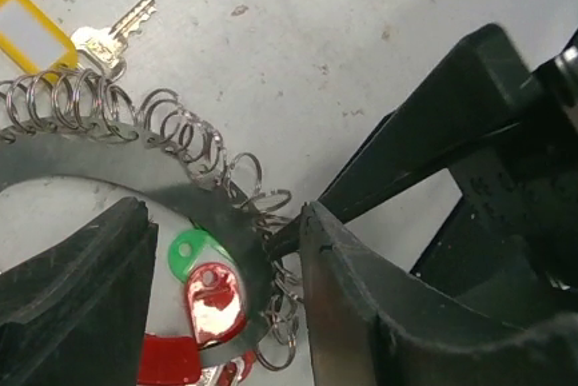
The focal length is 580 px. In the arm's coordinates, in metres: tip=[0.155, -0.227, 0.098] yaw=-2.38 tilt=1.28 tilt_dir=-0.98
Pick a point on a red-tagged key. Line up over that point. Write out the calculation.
Red-tagged key: pixel (211, 294)
Spot straight below the gripper: (115, 256)
Gap right in the image ~ 0.040 m
Gap up in the image ~ -0.012 m
Image right, in the arm's axes = (cos(yaw), sin(yaw)) = (cos(-2.38), sin(-2.38)) = (-0.724, -0.690)
Image up, in the arm's axes = (-sin(yaw), cos(yaw)) = (0.690, -0.724)
Move = gap right * image right + gap up * image up = 0.040 * (-0.724, -0.690) + (-0.012) * (0.690, -0.724) = (-0.037, -0.019) m
New position = tip + move = (0.155, -0.227) + (-0.037, -0.019) = (0.118, -0.246) m
Distance to move = sqrt((-0.037)**2 + (-0.019)**2) = 0.042 m
Lined up before moving (within 0.02 m)? 0.042 >= 0.02, so no
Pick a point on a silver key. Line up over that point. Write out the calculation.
Silver key: pixel (98, 40)
Spot straight below the gripper: (115, 256)
Gap right in the image ~ -0.017 m
Gap up in the image ~ 0.088 m
Image right, in the arm's axes = (cos(yaw), sin(yaw)) = (cos(-2.38), sin(-2.38)) = (-0.724, -0.690)
Image up, in the arm's axes = (-sin(yaw), cos(yaw)) = (0.690, -0.724)
Move = gap right * image right + gap up * image up = -0.017 * (-0.724, -0.690) + 0.088 * (0.690, -0.724) = (0.073, -0.052) m
New position = tip + move = (0.155, -0.227) + (0.073, -0.052) = (0.228, -0.279) m
Distance to move = sqrt(0.073**2 + (-0.052)**2) = 0.090 m
Lined up before moving (within 0.02 m)? 0.090 >= 0.02, so no
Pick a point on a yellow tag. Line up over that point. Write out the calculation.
Yellow tag: pixel (11, 20)
Spot straight below the gripper: (115, 256)
Gap right in the image ~ -0.052 m
Gap up in the image ~ 0.087 m
Image right, in the arm's axes = (cos(yaw), sin(yaw)) = (cos(-2.38), sin(-2.38)) = (-0.724, -0.690)
Image up, in the arm's axes = (-sin(yaw), cos(yaw)) = (0.690, -0.724)
Move = gap right * image right + gap up * image up = -0.052 * (-0.724, -0.690) + 0.087 * (0.690, -0.724) = (0.098, -0.027) m
New position = tip + move = (0.155, -0.227) + (0.098, -0.027) = (0.253, -0.254) m
Distance to move = sqrt(0.098**2 + (-0.027)**2) = 0.102 m
Lined up before moving (within 0.02 m)? 0.102 >= 0.02, so no
